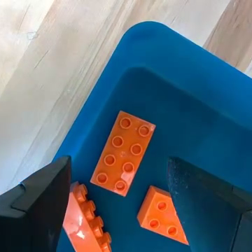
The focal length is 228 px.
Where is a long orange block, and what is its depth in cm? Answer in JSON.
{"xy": [123, 152], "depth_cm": 18.3}
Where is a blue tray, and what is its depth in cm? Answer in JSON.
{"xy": [227, 133], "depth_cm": 20.3}
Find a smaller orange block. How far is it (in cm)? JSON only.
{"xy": [160, 215], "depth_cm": 18.5}
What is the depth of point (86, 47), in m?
0.199
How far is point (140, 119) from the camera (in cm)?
18.1
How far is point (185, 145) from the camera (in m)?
0.204
